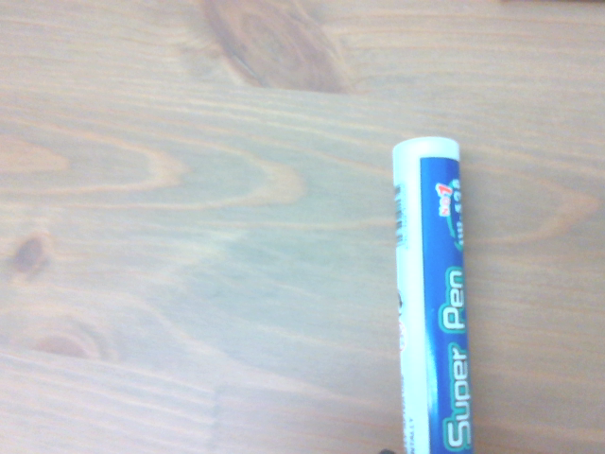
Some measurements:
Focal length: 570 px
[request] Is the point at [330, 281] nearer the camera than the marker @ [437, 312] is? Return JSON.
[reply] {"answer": false}
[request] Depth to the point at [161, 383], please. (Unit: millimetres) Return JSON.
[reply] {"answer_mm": 177}
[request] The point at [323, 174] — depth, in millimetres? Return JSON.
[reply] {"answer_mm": 175}
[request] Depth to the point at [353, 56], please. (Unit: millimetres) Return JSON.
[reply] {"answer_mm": 177}
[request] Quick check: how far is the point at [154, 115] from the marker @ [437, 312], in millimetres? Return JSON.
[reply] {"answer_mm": 108}
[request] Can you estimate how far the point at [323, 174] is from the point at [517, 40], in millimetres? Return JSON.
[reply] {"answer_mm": 69}
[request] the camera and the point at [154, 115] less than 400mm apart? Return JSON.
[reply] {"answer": true}
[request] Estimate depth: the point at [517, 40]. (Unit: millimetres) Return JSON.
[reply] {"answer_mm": 170}
